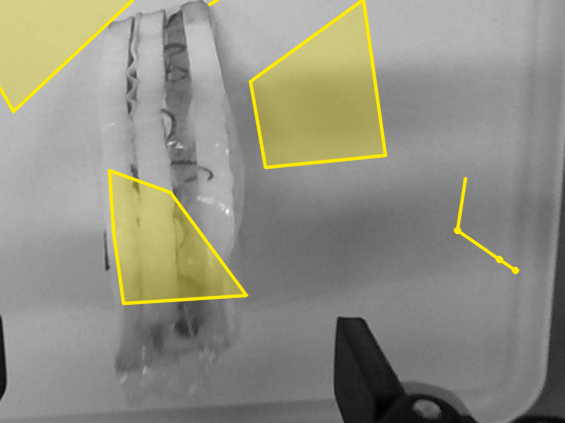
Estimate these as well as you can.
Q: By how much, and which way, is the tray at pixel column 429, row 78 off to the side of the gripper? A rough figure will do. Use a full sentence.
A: The sideways correction needed to align the end effector with the tray at pixel column 429, row 78 is 11 cm to the right.
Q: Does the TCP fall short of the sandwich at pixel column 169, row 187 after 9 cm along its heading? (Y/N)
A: N
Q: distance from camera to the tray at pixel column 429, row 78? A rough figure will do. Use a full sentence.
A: Seen from the camera, the tray at pixel column 429, row 78 lies at a depth of 26 cm.
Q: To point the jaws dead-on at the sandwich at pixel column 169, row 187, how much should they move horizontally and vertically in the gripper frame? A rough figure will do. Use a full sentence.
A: Centering the claw on the sandwich at pixel column 169, row 187 means moving it 0 cm to the left and 3 cm up.
